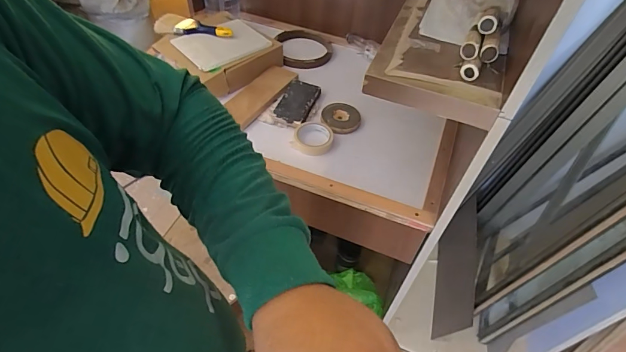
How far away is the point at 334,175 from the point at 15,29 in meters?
0.682

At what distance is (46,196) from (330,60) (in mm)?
1026

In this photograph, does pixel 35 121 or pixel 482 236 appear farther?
pixel 482 236

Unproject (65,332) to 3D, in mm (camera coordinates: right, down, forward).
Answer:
(-132, 84, 197)

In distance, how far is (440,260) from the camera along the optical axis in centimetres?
134.0

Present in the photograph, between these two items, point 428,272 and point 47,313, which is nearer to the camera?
point 47,313

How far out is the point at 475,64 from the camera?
0.552 meters

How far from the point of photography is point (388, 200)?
2.543 feet

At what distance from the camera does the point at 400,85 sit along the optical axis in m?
0.551

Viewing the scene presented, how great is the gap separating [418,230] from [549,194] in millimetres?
694

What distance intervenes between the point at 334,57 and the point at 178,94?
88.5 cm

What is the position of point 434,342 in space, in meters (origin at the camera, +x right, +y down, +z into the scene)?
(0.401, 0.551, 1.217)

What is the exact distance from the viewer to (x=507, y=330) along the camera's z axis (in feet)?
3.607

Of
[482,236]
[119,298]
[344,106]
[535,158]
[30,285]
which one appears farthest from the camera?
[482,236]

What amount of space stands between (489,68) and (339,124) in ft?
1.301

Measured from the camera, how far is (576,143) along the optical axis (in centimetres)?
97.2

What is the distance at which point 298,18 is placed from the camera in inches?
48.89

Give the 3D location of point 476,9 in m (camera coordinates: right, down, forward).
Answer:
(0.266, -0.271, 0.599)

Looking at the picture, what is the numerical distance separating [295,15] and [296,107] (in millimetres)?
487

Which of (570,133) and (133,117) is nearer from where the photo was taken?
(133,117)

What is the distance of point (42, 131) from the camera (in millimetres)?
205

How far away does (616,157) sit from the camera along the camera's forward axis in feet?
3.476

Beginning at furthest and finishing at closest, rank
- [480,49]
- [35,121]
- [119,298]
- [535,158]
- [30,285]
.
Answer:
1. [535,158]
2. [480,49]
3. [119,298]
4. [35,121]
5. [30,285]
